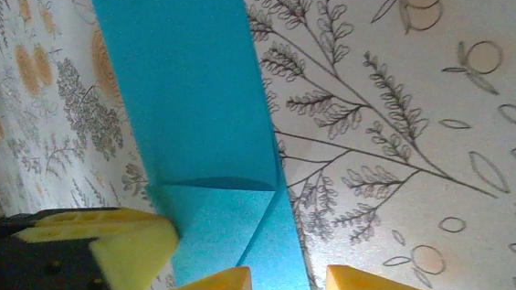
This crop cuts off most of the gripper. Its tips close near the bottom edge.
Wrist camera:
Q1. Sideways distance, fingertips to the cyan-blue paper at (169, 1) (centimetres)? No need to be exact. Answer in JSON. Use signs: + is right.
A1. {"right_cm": -5}

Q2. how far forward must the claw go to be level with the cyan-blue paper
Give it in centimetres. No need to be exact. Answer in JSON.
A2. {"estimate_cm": 8}

